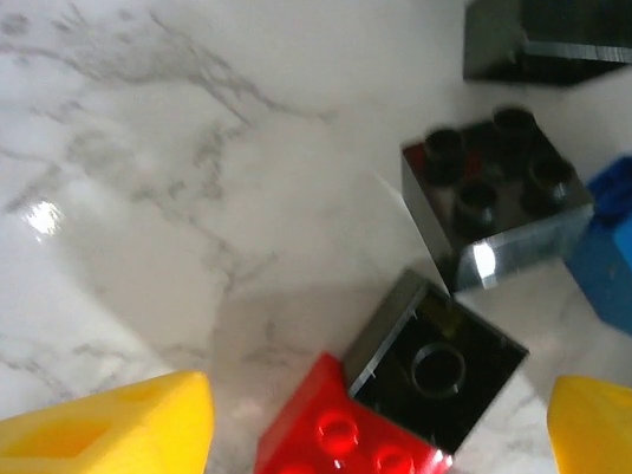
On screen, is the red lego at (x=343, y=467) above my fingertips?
no
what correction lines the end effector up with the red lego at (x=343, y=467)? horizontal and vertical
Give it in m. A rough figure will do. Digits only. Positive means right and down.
[-0.01, 0.02]
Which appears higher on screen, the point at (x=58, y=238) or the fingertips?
the point at (x=58, y=238)
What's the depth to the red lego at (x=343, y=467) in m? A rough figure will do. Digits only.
0.11
